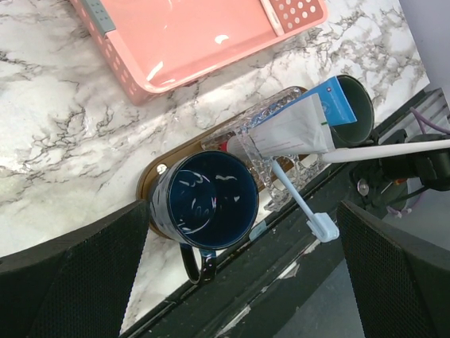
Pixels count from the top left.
<question>what depth is the dark blue mug at
[A] 72 cm
[B] 35 cm
[C] 17 cm</question>
<answer>[B]</answer>
<question>How far do I shift left or right to line up with the dark blue mug?
[A] left 5 cm
[B] right 5 cm</question>
<answer>[A]</answer>
